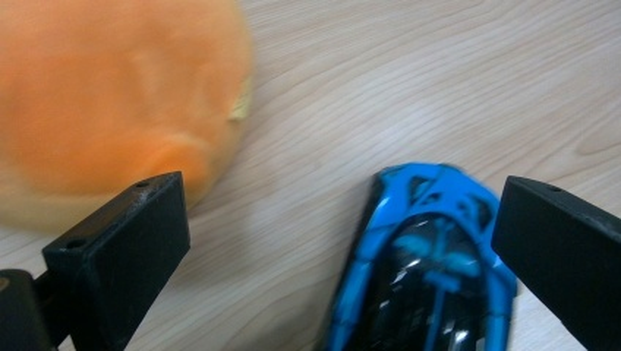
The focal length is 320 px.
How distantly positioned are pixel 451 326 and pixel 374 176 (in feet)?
0.267

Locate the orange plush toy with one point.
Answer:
(110, 94)

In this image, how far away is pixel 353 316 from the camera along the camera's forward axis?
0.114 m

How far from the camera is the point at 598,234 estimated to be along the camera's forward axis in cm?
6.2

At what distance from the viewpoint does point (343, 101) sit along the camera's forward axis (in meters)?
0.193

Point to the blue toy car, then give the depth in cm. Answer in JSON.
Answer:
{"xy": [425, 256], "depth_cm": 12.2}

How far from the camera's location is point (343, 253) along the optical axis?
0.151 m

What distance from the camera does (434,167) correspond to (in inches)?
5.83

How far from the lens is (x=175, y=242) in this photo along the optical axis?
84 millimetres

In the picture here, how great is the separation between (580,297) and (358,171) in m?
0.113

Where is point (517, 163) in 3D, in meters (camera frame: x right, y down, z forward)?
(0.115, -0.007, 0.175)

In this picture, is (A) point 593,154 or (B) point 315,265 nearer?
(B) point 315,265

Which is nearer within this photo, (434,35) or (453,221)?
(453,221)

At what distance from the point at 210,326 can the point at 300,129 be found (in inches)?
4.34

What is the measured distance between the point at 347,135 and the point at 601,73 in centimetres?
17.5

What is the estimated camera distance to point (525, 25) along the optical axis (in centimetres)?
22.7

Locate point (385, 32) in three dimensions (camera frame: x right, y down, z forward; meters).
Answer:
(0.053, -0.100, 0.222)

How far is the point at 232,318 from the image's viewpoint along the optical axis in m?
0.138

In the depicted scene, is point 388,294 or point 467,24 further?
point 467,24
